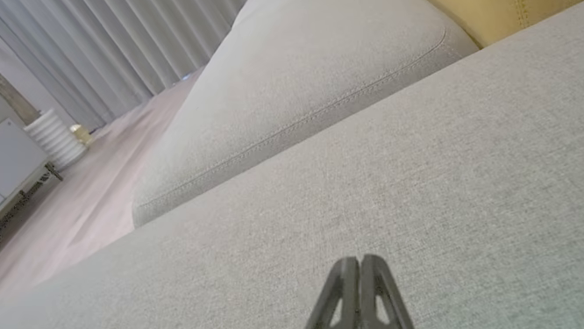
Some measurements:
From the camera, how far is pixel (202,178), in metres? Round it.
0.63 m
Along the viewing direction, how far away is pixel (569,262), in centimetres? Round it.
15 cm
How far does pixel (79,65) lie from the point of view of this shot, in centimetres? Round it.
393 cm
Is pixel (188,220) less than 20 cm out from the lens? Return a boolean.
false
